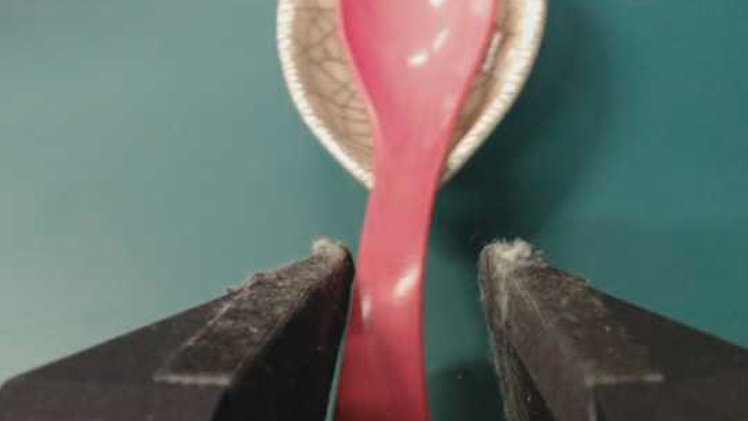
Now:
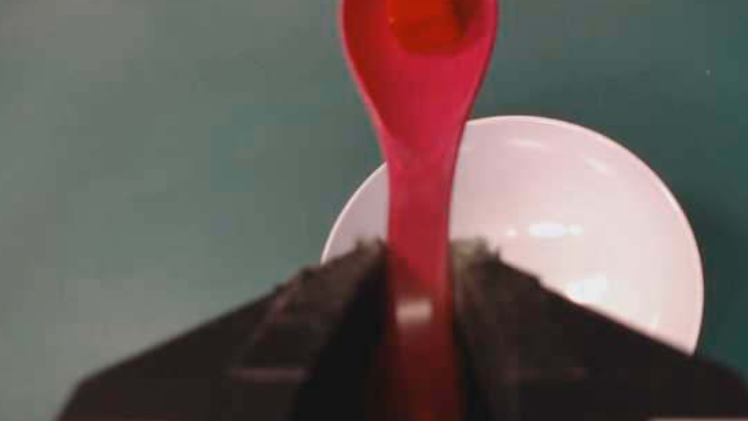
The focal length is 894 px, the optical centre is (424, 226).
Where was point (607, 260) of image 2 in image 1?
out of view
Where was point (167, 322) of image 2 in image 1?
out of view
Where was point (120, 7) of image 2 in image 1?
out of view
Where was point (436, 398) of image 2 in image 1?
moved
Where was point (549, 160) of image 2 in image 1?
out of view
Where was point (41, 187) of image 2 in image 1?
out of view
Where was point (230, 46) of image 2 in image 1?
out of view
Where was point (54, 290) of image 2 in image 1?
out of view
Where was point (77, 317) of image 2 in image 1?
out of view
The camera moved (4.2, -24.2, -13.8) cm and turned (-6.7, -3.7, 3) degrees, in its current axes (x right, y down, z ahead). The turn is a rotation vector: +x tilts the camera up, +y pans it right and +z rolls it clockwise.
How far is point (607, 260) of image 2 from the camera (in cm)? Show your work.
Same point in image 1: out of view, so can't triangulate
Estimated depth ≈ 38.9 cm
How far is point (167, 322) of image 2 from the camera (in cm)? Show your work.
Same point in image 1: out of view, so can't triangulate
Estimated depth ≈ 44.8 cm
